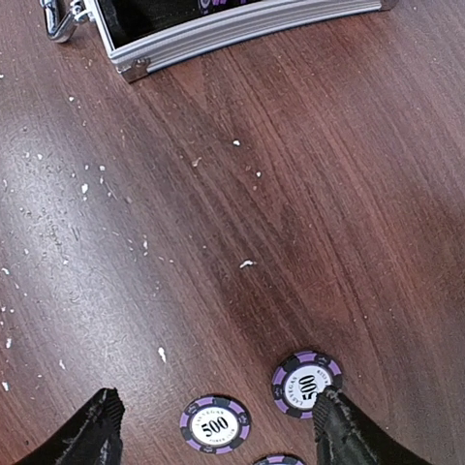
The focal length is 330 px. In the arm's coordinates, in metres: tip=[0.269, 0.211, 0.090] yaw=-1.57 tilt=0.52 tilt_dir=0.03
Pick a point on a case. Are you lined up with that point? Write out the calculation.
Case: at (228, 34)
Where the gripper would land: (220, 347)
Gap right in the picture ≈ 0.008 m
Gap up in the picture ≈ 0.179 m
Picture right, in the arm's axes = (cos(yaw), sin(yaw)) = (cos(-1.57), sin(-1.57)) = (0.001, -1.000)
Picture up, in the arm's axes = (-sin(yaw), cos(yaw)) = (1.000, 0.001)
Move = gap right × picture right + gap up × picture up = 0.008 × (0.001, -1.000) + 0.179 × (1.000, 0.001) = (0.179, -0.008) m
Goal = tip + move = (0.269, 0.211) + (0.179, -0.008) = (0.448, 0.203) m
Distance to move = √(0.179² + (-0.008)²) = 0.179 m
Lined up (within 0.02 m)? 0.179 ≥ 0.02, so no
